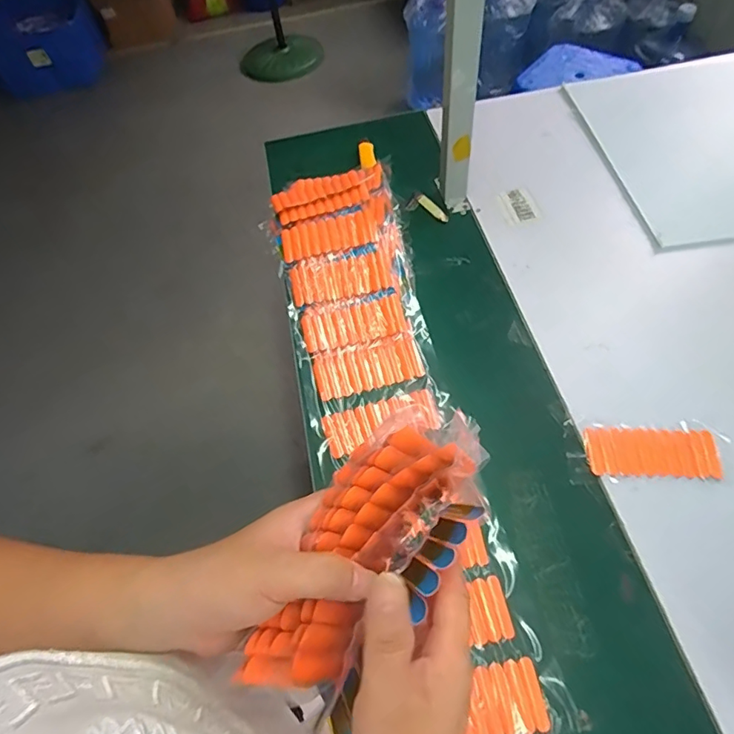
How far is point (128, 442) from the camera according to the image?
6.288ft

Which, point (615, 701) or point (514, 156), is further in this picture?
point (514, 156)

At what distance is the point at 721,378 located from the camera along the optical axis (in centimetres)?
75.3

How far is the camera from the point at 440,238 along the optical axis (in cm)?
87.6

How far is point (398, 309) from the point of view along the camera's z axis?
0.774 meters

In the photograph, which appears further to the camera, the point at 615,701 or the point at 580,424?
the point at 580,424

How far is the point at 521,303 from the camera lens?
31.38 inches

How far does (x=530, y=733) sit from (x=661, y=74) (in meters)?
1.264

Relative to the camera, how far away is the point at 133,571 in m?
0.287

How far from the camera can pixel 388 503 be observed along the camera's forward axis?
0.301 m

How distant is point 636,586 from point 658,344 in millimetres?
386

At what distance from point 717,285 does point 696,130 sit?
0.382 m

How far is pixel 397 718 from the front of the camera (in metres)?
0.231

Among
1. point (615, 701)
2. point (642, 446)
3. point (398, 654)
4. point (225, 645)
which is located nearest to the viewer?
point (398, 654)

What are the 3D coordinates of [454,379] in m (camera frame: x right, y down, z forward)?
(0.123, 0.018, 0.711)

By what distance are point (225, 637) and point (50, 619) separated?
0.316 feet

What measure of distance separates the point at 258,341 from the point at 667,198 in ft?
4.503

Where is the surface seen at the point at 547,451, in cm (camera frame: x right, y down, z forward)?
(23.1, 10.9, 64.5)

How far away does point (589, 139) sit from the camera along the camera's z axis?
985 millimetres

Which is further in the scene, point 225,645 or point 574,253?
point 574,253

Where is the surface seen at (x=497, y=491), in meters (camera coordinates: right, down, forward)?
(0.164, 0.155, 0.629)

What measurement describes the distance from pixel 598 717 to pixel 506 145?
914 millimetres

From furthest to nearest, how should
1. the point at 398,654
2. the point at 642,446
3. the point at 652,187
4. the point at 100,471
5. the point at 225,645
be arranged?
1. the point at 100,471
2. the point at 652,187
3. the point at 642,446
4. the point at 225,645
5. the point at 398,654
